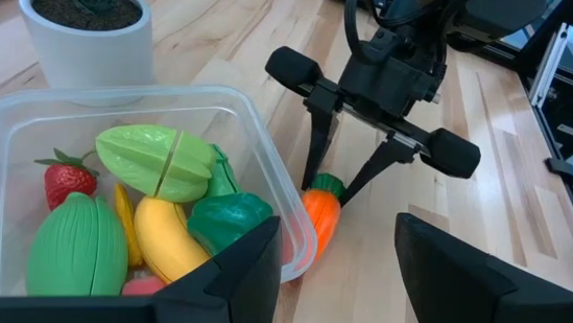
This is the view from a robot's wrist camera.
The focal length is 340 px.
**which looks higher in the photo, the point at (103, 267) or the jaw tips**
The jaw tips.

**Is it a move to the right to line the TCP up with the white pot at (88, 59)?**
No.

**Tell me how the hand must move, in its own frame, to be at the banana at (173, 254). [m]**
0.093 left, 0.066 down, 0.084 forward

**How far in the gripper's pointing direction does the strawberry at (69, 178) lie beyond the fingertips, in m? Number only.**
0.112

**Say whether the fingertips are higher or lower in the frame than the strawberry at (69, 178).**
Lower.

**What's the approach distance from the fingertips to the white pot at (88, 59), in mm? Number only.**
191

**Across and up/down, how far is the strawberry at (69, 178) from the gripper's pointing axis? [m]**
0.169 left, 0.026 down

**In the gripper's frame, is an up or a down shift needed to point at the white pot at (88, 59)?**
up

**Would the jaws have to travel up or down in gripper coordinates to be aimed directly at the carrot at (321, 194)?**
down

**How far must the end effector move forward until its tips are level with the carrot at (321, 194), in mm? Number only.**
156

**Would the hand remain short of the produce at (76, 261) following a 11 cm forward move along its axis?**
No.

